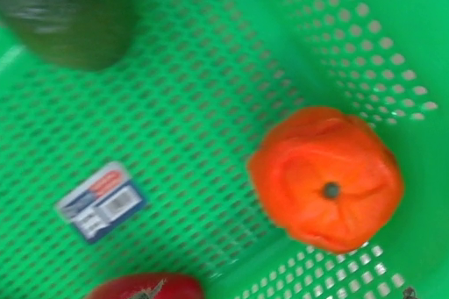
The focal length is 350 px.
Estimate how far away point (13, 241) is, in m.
0.232
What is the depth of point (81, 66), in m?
0.168
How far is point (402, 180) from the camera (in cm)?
15.6
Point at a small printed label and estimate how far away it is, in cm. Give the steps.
Position in the image: (101, 200)
Edges: (85, 181), (117, 223)
Size in pixels = sqrt((117 - 85)^2 + (223 - 181)^2) = 53 px
Real size: about 3.3 cm
Depth = focal length * real size / size in pixels = 350 * 3.3 / 53 = 21.8 cm
